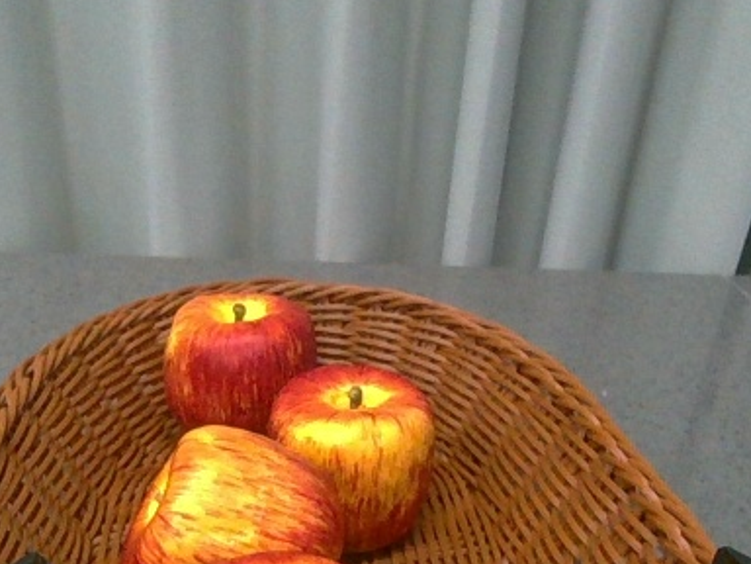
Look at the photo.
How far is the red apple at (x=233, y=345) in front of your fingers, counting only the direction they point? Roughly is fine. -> Approximately 0.22m
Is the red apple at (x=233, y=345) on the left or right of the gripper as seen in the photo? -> Left
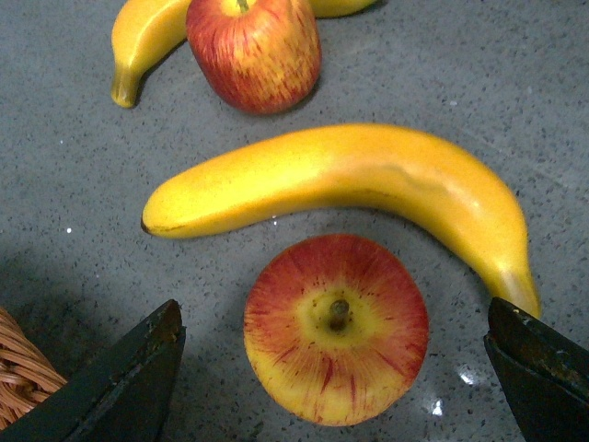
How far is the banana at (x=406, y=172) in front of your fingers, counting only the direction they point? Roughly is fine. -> Approximately 0.07m
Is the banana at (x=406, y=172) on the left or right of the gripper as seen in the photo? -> Right
